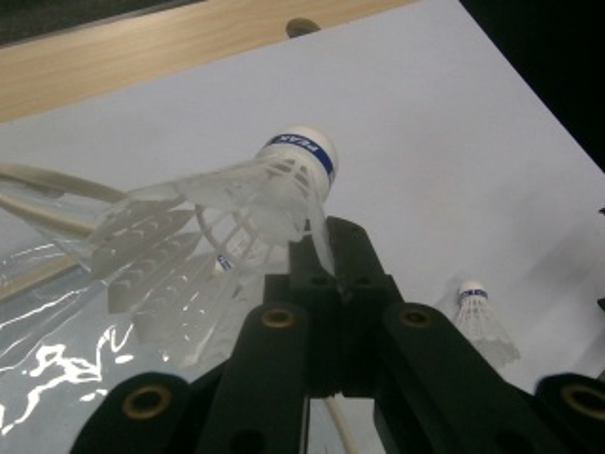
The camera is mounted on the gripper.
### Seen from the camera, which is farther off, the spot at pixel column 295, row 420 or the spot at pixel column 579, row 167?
My answer is the spot at pixel column 579, row 167.

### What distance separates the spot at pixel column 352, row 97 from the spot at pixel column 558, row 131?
Straight line: 29.6 centimeters.

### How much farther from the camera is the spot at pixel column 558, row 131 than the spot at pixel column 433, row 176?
8.7 centimeters behind.

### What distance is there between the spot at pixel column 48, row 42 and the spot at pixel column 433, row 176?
44.4 centimeters

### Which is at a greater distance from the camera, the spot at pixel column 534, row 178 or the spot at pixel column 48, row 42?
The spot at pixel column 534, row 178 is more distant.

